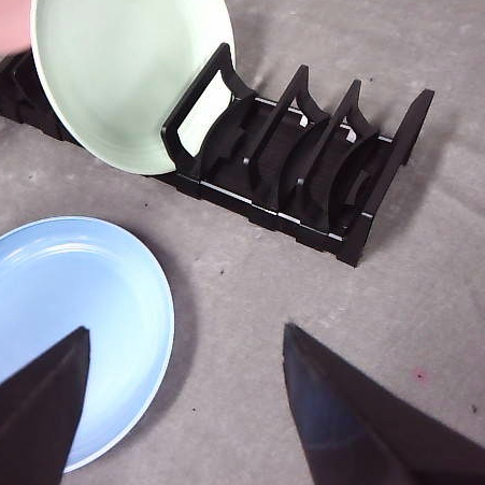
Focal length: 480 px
Moving sideways at a steady speed, the green plate at (x=127, y=59) would exit the picture slowest by heading which way, left or right? Answer: Right.
For the part of the blue plate at (x=47, y=329) to be deleted by the crop, which half of the frame should be trimmed off, right or left? Answer: Left.
